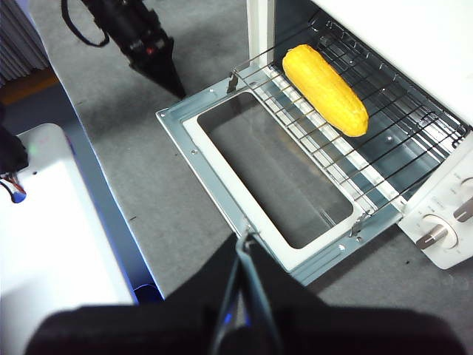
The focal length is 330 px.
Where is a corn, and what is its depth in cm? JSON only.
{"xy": [312, 75], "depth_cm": 37.7}
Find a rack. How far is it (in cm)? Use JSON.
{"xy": [368, 168], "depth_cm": 38.6}
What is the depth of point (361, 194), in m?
0.385
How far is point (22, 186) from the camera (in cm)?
45.4
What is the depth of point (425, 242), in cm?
31.8
